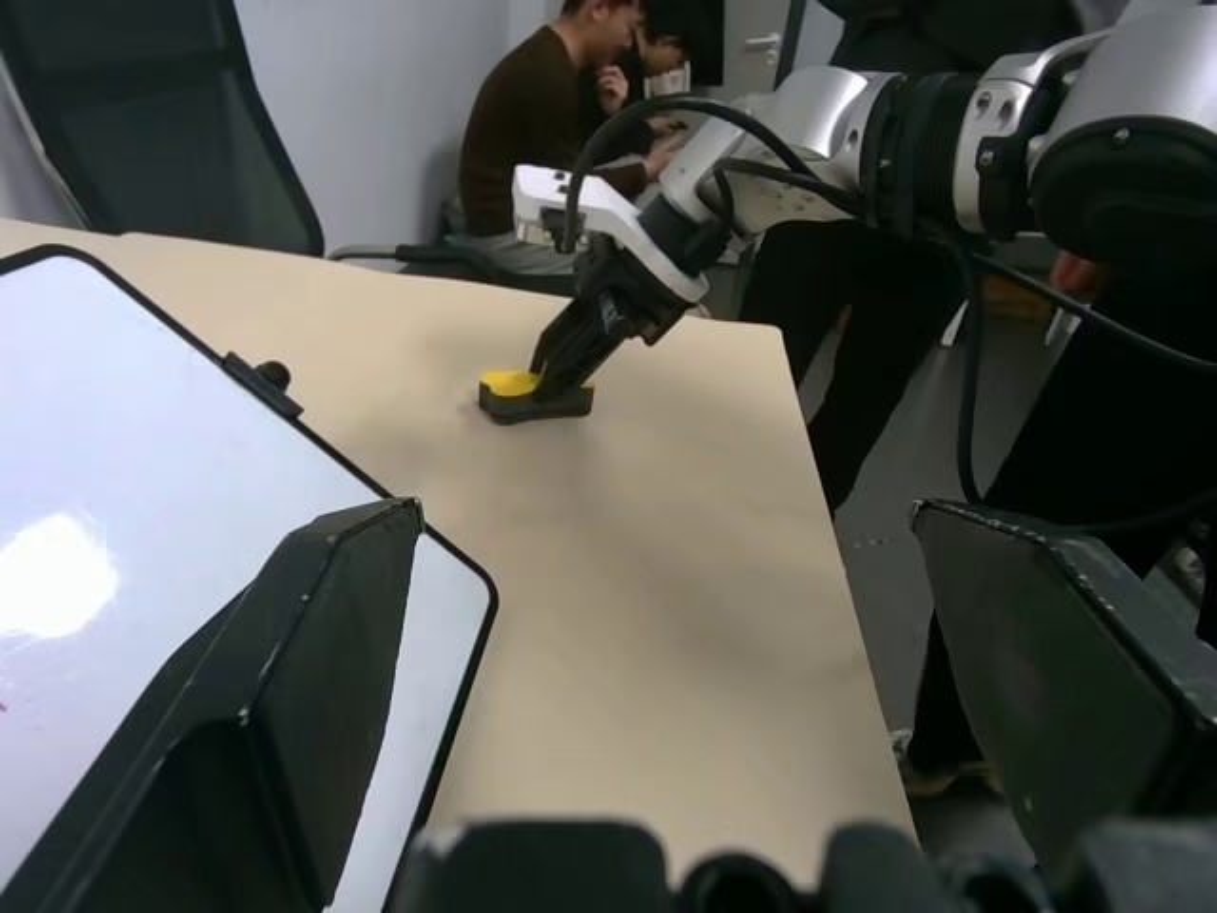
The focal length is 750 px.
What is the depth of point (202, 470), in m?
0.243
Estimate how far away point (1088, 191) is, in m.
0.257
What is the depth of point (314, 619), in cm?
6.8
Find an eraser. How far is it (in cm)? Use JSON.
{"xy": [510, 387], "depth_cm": 44.6}
